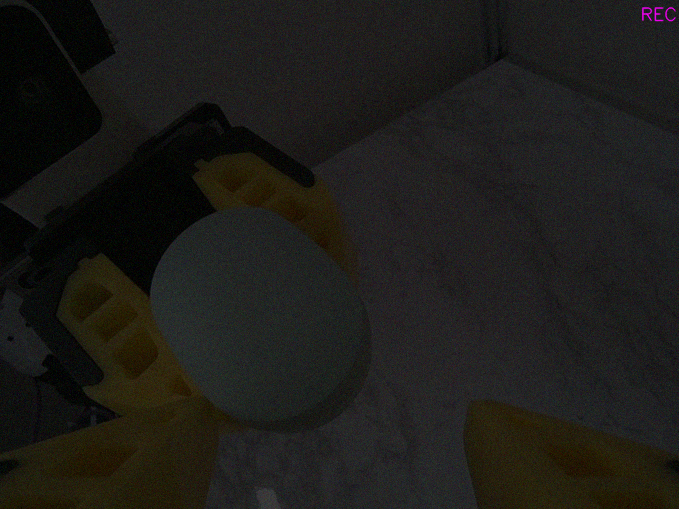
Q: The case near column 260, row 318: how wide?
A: about 53 mm
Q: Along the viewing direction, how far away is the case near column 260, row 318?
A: about 85 mm
